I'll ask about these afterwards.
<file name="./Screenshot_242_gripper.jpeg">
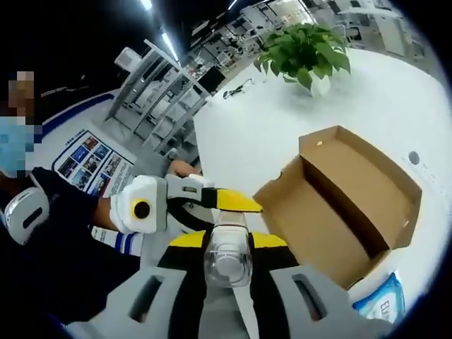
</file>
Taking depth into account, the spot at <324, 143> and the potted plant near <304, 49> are 309 mm apart.
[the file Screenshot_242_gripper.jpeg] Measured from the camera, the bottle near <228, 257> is 70 mm away.
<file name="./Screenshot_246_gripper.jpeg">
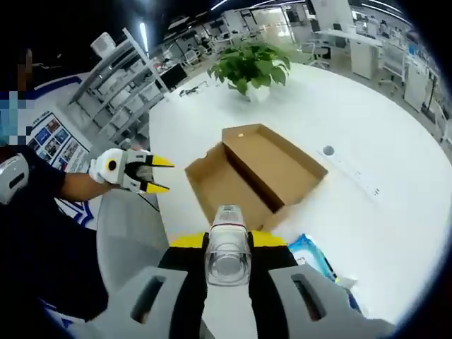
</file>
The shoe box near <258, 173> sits 353 mm from the camera.
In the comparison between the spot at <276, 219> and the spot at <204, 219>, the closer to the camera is the spot at <276, 219>.
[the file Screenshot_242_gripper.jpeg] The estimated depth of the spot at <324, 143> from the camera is 324 mm.
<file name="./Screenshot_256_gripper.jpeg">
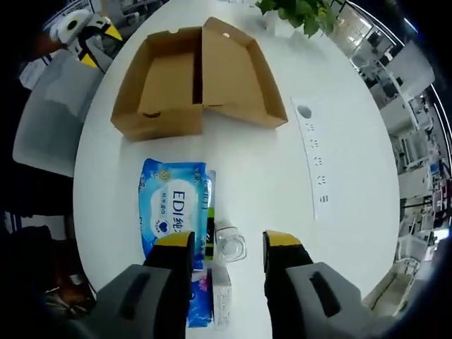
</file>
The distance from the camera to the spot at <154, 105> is 282 mm.
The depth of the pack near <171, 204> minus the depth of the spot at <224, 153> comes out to -64 mm.
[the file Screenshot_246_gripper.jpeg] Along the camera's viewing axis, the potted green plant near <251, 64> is 492 mm out.
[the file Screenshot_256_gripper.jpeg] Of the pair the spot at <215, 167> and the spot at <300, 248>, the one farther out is the spot at <215, 167>.
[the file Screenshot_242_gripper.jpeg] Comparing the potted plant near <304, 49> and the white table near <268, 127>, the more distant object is the white table.
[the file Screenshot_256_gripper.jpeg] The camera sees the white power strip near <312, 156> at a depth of 291 mm.
